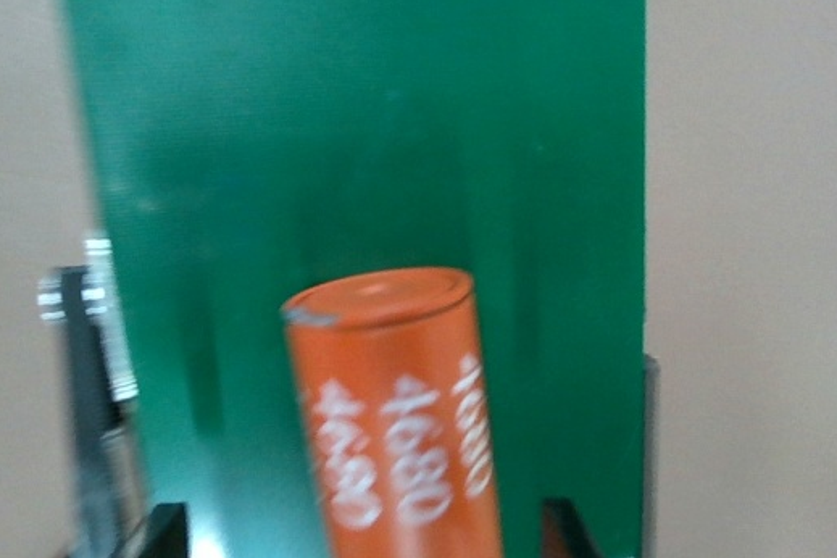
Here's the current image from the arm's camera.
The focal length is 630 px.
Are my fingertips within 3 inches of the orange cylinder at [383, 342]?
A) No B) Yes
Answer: B
